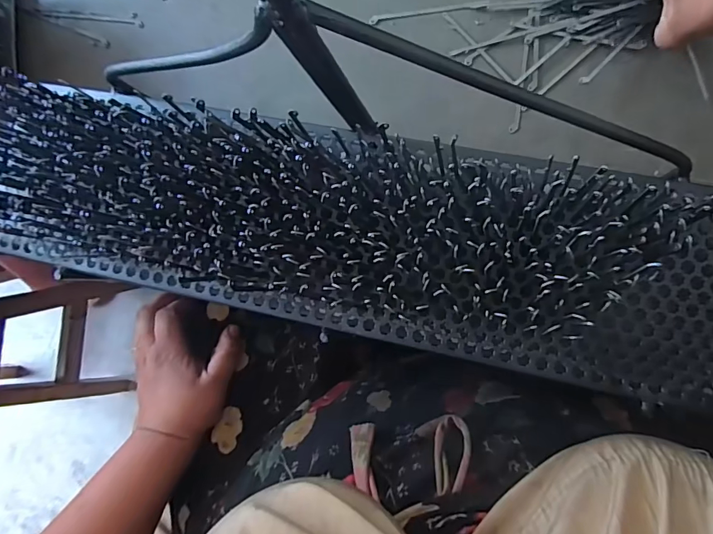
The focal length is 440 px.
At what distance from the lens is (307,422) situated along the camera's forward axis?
39.7 centimetres

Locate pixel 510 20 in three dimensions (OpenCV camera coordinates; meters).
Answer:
(0.134, -0.213, 0.351)

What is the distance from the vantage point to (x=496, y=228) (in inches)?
9.62

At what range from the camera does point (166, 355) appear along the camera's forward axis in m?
0.423

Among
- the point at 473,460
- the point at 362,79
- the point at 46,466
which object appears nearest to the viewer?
the point at 473,460

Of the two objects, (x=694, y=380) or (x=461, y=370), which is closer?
(x=694, y=380)

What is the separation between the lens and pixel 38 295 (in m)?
0.868

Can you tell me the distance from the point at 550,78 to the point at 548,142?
0.054 m

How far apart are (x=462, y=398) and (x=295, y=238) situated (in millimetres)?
203

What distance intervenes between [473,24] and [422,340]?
0.905 ft

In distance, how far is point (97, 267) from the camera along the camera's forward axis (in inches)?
14.50

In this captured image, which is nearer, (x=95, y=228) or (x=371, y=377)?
(x=95, y=228)

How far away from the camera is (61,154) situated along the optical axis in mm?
325

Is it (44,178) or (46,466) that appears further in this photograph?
(46,466)

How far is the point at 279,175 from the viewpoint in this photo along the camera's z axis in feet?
0.921

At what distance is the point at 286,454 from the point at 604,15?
1.465 feet

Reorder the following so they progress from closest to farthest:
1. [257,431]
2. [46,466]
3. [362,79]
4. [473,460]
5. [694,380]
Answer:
[694,380] < [473,460] < [362,79] < [257,431] < [46,466]

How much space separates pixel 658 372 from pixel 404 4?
36.2 centimetres

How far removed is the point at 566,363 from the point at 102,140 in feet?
1.138

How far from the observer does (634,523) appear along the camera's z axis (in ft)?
0.695

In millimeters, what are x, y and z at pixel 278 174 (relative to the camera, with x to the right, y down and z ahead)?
(-47, -59, 281)

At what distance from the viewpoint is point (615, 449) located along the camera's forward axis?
0.257 metres

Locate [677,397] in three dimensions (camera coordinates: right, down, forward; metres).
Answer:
(0.204, 0.083, 0.259)
